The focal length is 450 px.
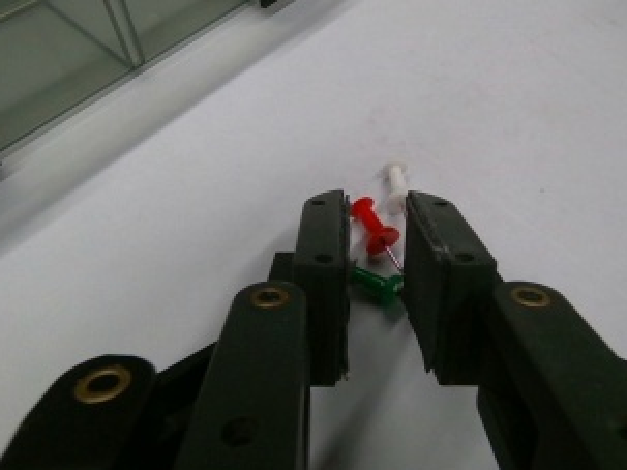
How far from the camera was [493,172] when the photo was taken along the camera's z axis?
12.8 cm

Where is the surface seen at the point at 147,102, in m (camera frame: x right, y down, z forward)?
(-0.048, -0.039, 0.136)

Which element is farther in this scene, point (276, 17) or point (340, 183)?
point (276, 17)

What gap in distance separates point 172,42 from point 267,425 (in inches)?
5.13

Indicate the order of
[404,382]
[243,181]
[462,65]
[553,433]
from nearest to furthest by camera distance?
[553,433]
[404,382]
[243,181]
[462,65]

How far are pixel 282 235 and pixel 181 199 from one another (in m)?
0.028

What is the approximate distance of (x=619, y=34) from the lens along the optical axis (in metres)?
0.162

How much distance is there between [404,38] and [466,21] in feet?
0.089

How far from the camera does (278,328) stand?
0.209 ft

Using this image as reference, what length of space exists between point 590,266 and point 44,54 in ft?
0.491

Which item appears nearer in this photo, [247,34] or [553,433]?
[553,433]

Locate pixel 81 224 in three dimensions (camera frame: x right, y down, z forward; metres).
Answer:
(-0.057, -0.003, 0.116)

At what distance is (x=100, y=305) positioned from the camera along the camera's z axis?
4.19 inches

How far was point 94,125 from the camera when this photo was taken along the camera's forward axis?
0.131m

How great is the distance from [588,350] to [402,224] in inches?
2.60

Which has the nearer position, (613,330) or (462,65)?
(613,330)

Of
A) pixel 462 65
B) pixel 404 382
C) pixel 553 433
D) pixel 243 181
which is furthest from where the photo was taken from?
pixel 462 65

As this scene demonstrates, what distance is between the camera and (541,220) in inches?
4.78

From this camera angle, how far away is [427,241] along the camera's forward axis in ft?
0.262

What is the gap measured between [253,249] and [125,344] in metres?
0.036

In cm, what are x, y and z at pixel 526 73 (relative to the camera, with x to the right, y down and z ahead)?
(7.4, -5.6, 14.9)

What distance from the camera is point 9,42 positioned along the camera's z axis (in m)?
0.105

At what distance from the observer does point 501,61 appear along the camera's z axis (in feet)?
0.497
